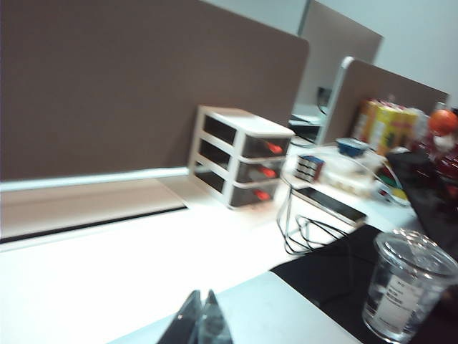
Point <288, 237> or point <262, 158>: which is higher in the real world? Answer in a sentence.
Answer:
It's point <262, 158>.
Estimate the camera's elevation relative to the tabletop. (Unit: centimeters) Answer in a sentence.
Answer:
It's 27.3 centimeters up.
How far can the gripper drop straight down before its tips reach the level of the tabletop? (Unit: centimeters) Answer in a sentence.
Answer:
The tips are 20.4 centimeters up.
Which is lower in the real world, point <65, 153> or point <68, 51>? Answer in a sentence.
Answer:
Point <65, 153> is lower.
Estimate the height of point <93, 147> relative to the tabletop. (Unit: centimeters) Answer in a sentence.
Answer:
It's 7.0 centimeters up.
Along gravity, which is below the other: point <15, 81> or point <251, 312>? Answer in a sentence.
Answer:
It's point <251, 312>.
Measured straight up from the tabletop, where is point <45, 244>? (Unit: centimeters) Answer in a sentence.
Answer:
Its height is 0.0 centimeters.
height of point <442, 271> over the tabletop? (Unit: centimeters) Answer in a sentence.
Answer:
It's 11.1 centimeters up.
